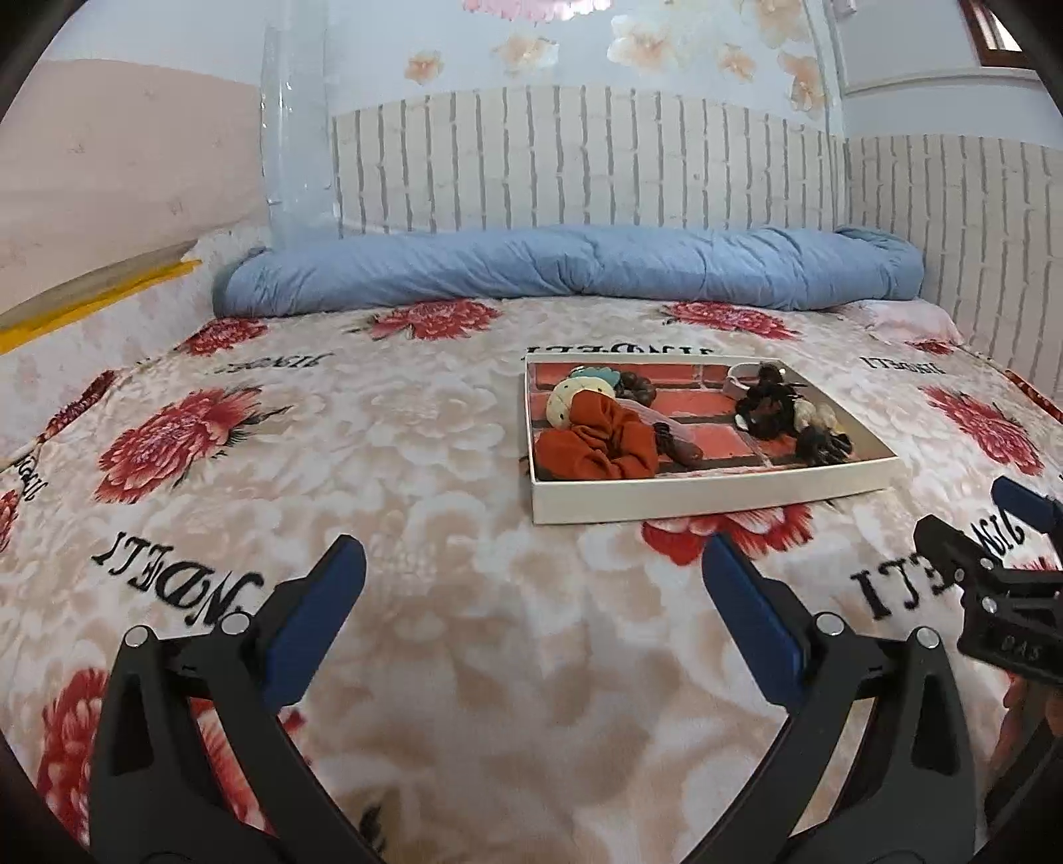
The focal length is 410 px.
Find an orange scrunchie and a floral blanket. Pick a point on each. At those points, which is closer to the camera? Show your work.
Orange scrunchie: at (606, 442), depth ≈ 29.8 cm
Floral blanket: at (522, 691), depth ≈ 16.1 cm
Compare the depths: 16.1 < 29.8
Answer: floral blanket
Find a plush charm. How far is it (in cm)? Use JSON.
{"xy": [559, 406], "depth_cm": 31.9}
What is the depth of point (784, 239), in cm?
83.5
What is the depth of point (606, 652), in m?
0.18
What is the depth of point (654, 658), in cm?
17.3
